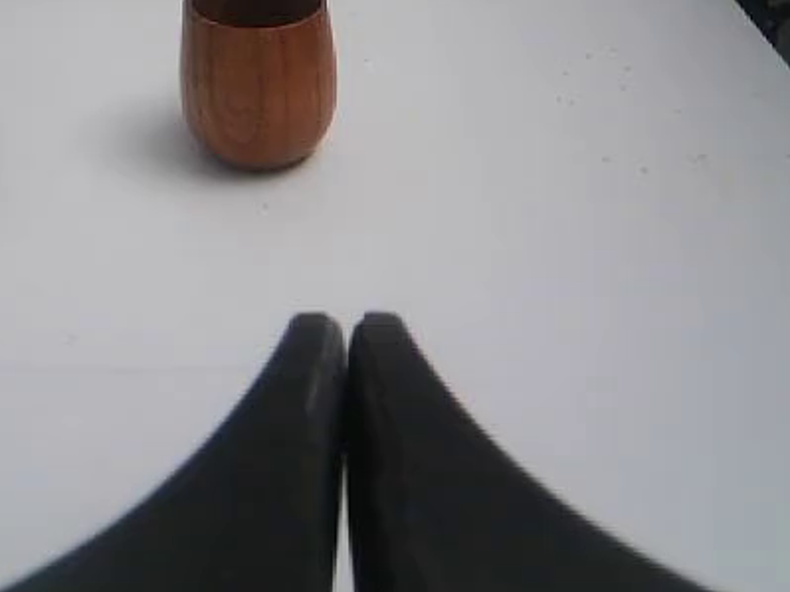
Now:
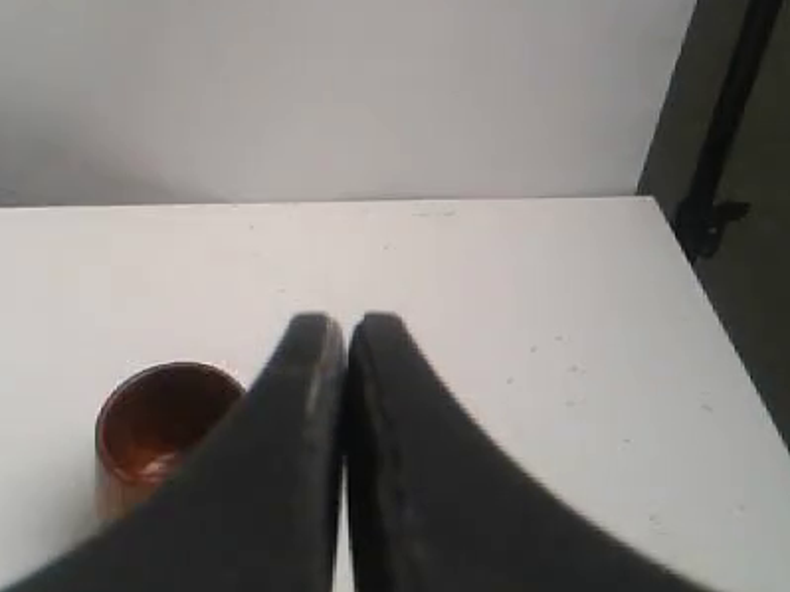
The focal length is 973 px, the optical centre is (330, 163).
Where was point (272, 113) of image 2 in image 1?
out of view
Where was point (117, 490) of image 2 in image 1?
[205, 34]
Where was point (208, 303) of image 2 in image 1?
hidden
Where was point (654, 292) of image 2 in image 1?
[713, 30]
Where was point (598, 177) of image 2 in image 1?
out of view
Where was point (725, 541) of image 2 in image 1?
[779, 178]
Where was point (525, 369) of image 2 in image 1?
[585, 70]
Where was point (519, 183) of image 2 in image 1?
out of view
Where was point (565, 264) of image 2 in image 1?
[625, 11]
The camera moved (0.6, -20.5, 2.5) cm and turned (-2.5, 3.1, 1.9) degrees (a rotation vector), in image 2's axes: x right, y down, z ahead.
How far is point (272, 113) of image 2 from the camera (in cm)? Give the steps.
Match in image 1: out of view, so can't triangulate
Depth by eye ≈ 66.8 cm
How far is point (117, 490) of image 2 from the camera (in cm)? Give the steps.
Match in image 1: (205, 34)
Lens distortion: small
Without the rotation = (205, 34) rotated by (2.5, -3.1, -1.9) degrees = (145, -6)
Shift in y = -6 - 490 = -496 px
Pixels from centre = -6 - 163 = -169 px
Depth = (focal length · move down - pixels from centre · move ahead) / shift = (973 · (-20.5) - (-169) · 2.5) / (-496) = (-19946.5 - (-422.5)) / (-496) = -19524 / (-496) = 39.4 cm
